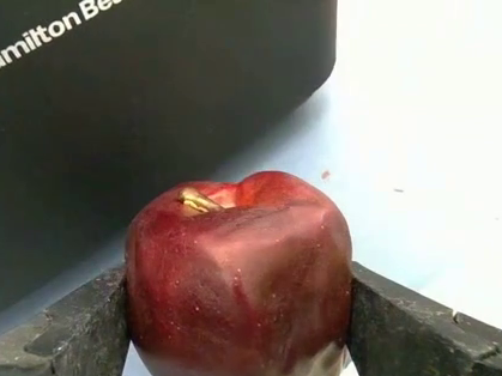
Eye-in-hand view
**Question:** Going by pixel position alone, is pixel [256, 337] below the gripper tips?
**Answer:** yes

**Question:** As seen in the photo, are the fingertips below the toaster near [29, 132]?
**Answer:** yes

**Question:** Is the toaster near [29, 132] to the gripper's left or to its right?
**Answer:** left

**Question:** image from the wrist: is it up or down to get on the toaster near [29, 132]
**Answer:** up

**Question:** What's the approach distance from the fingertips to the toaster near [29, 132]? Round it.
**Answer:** 3 cm

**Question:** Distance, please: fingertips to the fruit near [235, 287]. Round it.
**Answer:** 3 cm

